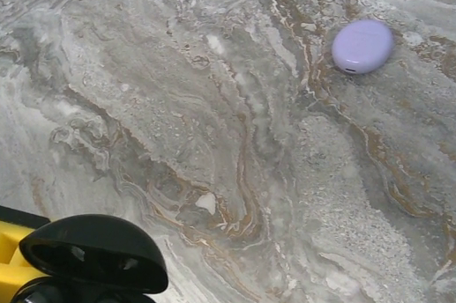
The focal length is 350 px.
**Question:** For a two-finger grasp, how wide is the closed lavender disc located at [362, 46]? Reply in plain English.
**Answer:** Somewhere near 1.9 in.

